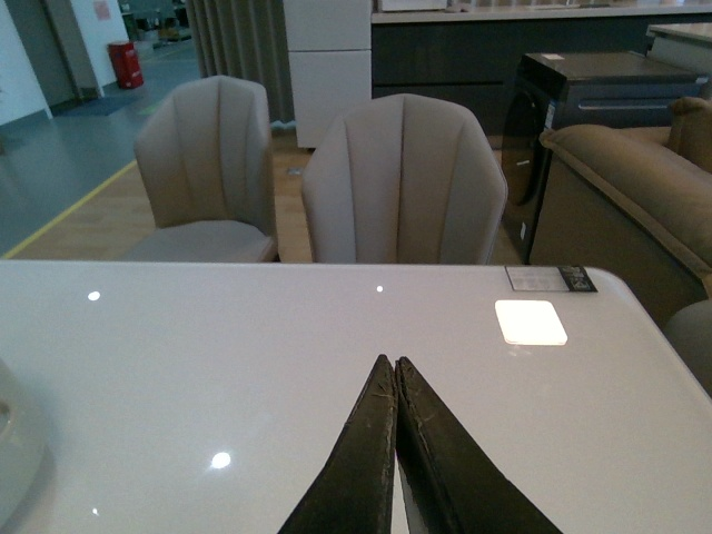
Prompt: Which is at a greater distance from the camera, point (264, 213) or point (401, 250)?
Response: point (264, 213)

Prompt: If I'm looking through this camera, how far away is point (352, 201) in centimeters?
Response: 104.2

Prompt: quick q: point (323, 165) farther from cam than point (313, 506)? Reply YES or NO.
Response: YES

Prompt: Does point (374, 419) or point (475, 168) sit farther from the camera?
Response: point (475, 168)

